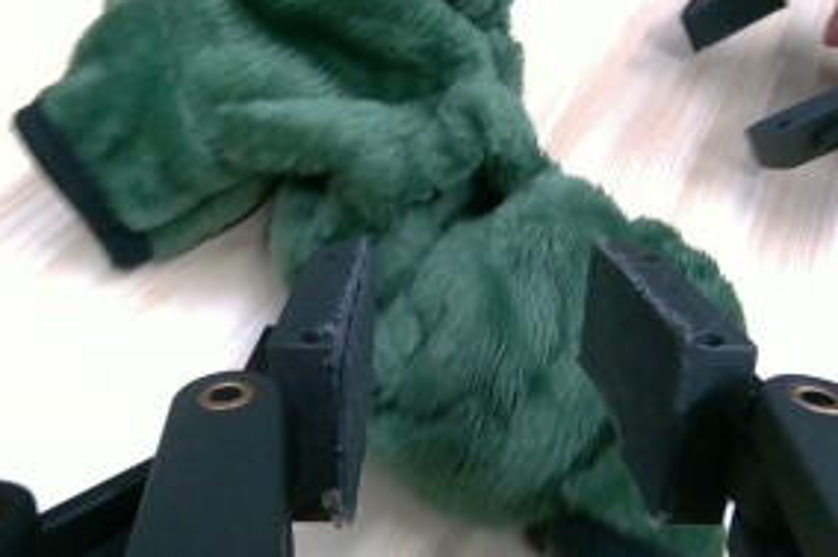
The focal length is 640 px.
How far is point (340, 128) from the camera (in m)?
0.160
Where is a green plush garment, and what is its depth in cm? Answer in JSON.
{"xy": [293, 75], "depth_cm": 17.4}
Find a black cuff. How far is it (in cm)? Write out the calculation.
Location: (128, 246)
Edges: (22, 109), (140, 264)
Apparent size = √((140 − 22)² + (264 − 109)²) = 195 px
Actual size ≈ 5.0 cm
Depth = focal length × actual size / apparent size = 640 × 5.0 / 195 = 16.4 cm
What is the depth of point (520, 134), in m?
0.169
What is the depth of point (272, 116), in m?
0.162
